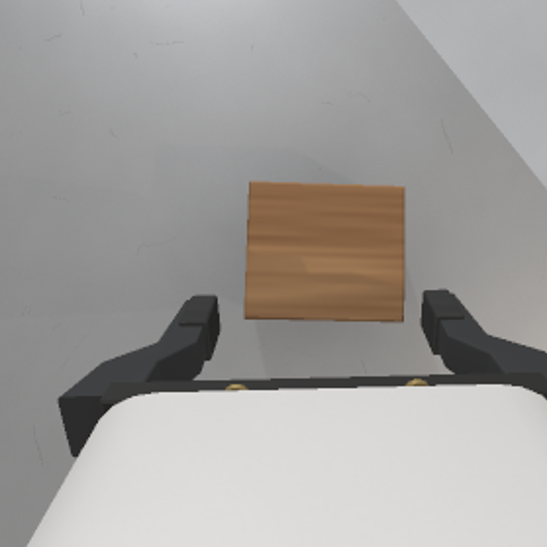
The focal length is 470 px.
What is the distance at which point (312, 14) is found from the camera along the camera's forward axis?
0.156 meters

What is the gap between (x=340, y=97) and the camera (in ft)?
0.510

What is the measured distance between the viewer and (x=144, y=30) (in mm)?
159

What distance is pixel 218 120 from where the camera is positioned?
0.517 feet

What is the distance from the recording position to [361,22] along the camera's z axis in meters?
0.155

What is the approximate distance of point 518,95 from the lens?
0.153 m

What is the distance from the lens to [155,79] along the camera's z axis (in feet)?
0.521

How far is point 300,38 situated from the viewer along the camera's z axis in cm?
15.6
